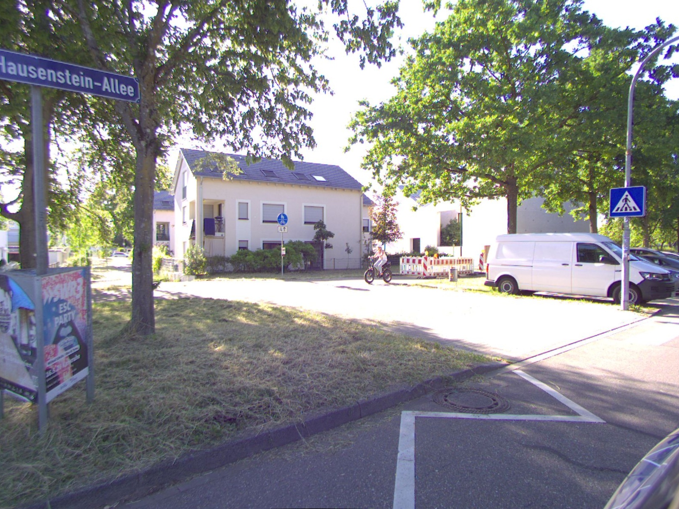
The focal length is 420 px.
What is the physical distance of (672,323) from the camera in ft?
30.4

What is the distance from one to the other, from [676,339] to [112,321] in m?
9.80

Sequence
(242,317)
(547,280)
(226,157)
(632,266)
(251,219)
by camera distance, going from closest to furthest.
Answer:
(242,317) < (632,266) < (547,280) < (226,157) < (251,219)

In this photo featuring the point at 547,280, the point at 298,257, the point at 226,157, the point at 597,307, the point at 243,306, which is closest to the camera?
the point at 243,306

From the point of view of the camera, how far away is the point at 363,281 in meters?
18.6

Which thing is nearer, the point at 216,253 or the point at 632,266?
the point at 632,266

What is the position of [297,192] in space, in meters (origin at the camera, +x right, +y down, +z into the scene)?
(-3.49, -4.90, 34.52)

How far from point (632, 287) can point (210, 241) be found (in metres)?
26.1

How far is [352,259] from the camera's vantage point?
37.4 metres

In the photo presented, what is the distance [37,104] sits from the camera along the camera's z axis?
2.84 m

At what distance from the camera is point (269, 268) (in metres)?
30.4

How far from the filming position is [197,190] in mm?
30359

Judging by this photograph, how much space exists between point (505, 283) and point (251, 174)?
23.0m

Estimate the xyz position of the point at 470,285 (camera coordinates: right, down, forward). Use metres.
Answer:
(5.01, 1.14, 16.49)

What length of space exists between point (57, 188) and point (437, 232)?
44365mm

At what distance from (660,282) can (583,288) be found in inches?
73.6

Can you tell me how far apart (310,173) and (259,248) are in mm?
9637

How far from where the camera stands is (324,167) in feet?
130

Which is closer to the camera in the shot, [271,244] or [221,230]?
[221,230]

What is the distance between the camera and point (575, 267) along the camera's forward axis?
1324 cm

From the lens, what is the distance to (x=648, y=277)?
11.9 meters

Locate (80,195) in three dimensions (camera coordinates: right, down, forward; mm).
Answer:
(-12200, -2661, 19216)

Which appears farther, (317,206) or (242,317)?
(317,206)
